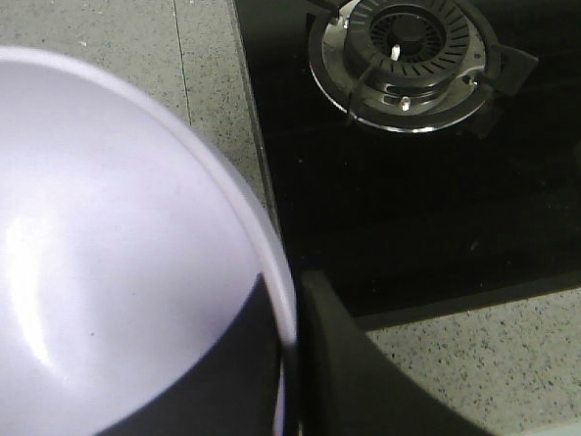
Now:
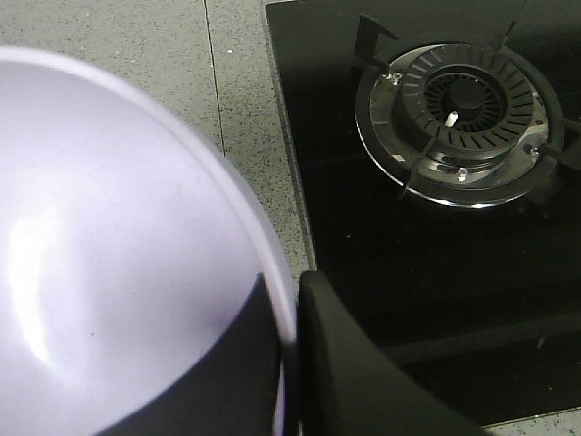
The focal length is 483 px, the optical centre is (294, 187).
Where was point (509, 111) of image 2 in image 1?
[448, 43]
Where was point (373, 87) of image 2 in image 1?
[325, 30]
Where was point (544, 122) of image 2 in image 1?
[482, 56]
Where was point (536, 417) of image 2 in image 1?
[470, 312]
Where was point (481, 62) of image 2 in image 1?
[423, 0]
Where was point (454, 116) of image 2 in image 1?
[397, 49]
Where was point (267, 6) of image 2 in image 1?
out of view
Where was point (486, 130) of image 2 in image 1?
[426, 60]
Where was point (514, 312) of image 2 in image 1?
[451, 220]
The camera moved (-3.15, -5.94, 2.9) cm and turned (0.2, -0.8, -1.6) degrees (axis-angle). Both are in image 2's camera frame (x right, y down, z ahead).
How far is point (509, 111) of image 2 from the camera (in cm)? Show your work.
Same point in image 1: (448, 43)
Lens distortion: small
With the camera's turn undone = (448, 43) rotated by (-0.2, 0.8, 1.6) degrees = (459, 49)
Shift in y = 49 - 111 = -62 px
Pixels from centre = 49 - 187 = -138 px
Depth = (focal length * move down - pixels from centre * move ahead) / shift = (483 * (-5.94) - (-138) * 2.9) / (-62) = (-2869.02 - (-400.2)) / (-62) = -2468.82 / (-62) = 39.8 cm
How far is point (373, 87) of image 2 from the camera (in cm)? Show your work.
Same point in image 1: (325, 30)
Lens distortion: small
With the camera's turn undone = (325, 30) rotated by (-0.2, 0.8, 1.6) degrees = (336, 33)
Shift in y = 33 - 87 = -54 px
Pixels from centre = 33 - 187 = -154 px
Depth = (focal length * move down - pixels from centre * move ahead) / shift = (483 * (-5.94) - (-154) * 2.9) / (-54) = (-2869.02 - (-446.6)) / (-54) = -2422.42 / (-54) = 44.9 cm
